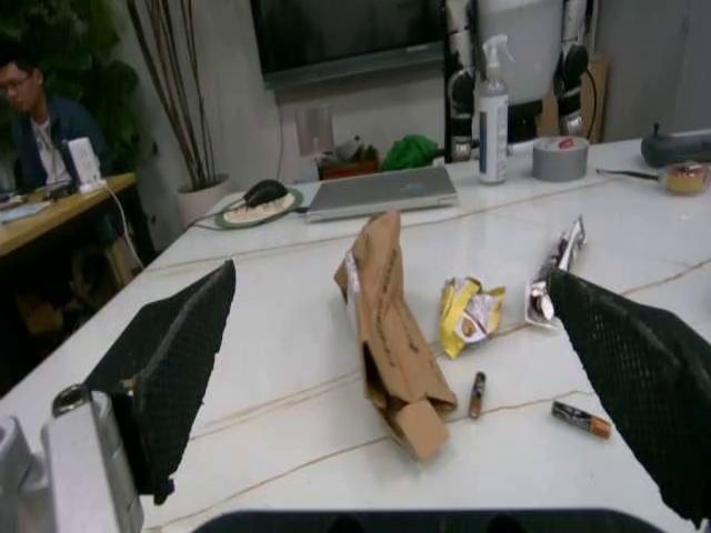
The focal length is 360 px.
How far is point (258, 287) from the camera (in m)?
0.568
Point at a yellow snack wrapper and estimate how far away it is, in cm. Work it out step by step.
Location: (470, 311)
Edge pixels: (461, 350), (476, 279)
Apparent size = sqrt((476 - 461)^2 + (350 - 279)^2) = 73 px
Actual size ≈ 8.5 cm
Distance = focal length * actual size / apparent size = 360 * 8.5 / 73 = 41.9 cm
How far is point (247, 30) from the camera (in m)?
2.377
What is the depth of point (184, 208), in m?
2.336
